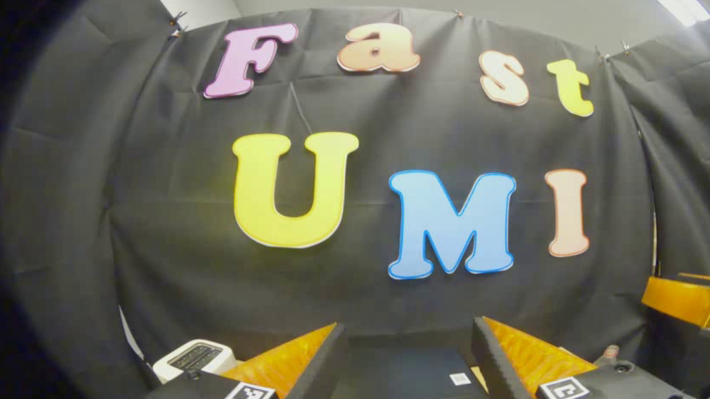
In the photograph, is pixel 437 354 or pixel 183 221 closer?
pixel 437 354

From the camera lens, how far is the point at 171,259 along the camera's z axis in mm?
684

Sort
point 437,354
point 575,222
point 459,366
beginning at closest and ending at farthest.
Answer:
1. point 459,366
2. point 437,354
3. point 575,222

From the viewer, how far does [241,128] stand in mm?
738

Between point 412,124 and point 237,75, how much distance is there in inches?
23.84

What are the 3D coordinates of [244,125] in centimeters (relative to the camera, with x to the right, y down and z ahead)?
(-33.2, -24.3, 73.9)

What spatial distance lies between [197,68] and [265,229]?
70.4 cm

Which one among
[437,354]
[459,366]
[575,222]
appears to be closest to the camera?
[459,366]

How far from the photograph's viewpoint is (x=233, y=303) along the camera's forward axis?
0.68 m

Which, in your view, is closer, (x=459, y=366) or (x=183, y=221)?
(x=459, y=366)

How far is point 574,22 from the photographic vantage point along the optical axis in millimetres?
869

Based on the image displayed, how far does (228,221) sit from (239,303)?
26.0 centimetres

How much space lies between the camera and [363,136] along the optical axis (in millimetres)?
731

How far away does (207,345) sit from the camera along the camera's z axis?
0.54 metres

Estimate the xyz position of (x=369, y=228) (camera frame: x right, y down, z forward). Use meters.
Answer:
(0.035, 0.083, 0.699)

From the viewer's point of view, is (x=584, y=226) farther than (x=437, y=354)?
Yes

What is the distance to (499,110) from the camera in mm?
720

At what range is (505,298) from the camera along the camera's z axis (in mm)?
657

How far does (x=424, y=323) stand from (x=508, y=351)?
0.65 meters

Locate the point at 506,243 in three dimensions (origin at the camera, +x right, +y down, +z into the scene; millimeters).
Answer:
(422, 143, 678)

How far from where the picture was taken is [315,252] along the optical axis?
0.69 meters

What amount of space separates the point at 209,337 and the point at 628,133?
168.3 cm

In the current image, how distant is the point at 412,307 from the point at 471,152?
20.38 inches
